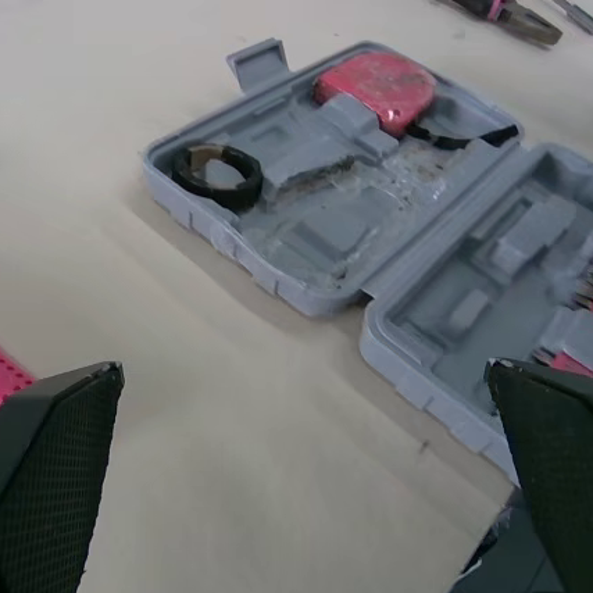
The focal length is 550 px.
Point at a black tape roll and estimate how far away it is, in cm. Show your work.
Location: (239, 197)
Edge pixels: (175, 153), (260, 191)
Size in pixels = sqrt((260 - 175)^2 + (191 - 153)^2) = 93 px
Physical size: about 4.5 cm
Distance = focal length * physical size / size in pixels = 550 * 4.5 / 93 = 26.6 cm
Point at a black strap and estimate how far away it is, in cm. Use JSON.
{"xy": [495, 138], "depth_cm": 31.2}
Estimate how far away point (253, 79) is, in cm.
30.0
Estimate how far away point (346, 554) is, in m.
0.182
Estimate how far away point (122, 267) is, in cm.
24.1
